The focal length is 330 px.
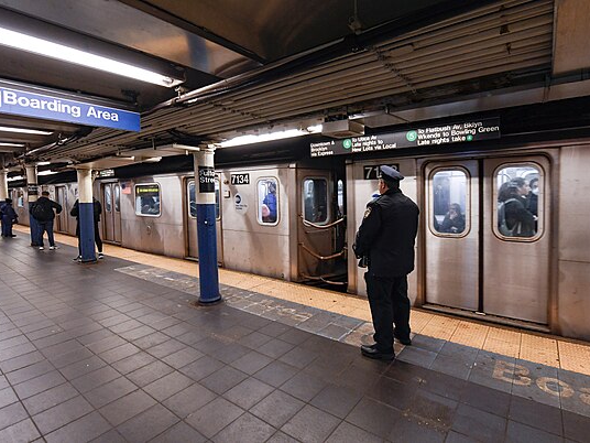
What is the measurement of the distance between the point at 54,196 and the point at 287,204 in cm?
1289

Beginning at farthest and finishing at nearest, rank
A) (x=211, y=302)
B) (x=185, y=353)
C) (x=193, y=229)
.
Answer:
(x=193, y=229) > (x=211, y=302) > (x=185, y=353)

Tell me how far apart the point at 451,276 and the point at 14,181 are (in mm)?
21379

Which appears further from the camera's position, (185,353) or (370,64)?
(185,353)

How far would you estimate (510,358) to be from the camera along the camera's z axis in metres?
3.26

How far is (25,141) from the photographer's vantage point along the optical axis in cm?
670

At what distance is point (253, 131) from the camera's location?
455cm

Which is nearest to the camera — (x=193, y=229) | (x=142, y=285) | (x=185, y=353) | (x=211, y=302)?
(x=185, y=353)

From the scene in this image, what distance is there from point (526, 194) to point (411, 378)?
259cm

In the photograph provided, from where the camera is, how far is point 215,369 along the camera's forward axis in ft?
10.2

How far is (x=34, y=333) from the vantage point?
391cm

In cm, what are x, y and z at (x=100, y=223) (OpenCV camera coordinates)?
(-677, 6, 1153)

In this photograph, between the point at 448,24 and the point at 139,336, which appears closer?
the point at 448,24

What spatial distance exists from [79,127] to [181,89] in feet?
9.87

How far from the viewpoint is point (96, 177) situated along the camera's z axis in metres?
9.89

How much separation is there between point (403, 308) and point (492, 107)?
88.6 inches

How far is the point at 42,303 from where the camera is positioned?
5.00m

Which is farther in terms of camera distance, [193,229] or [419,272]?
[193,229]

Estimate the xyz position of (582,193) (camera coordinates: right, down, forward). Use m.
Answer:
(3.01, -0.29, 3.55)

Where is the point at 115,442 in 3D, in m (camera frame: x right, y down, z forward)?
(-1.19, 1.45, 2.18)

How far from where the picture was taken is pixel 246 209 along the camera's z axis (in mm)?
6823

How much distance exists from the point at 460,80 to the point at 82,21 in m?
2.91

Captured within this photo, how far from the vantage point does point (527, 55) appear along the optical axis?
236 cm
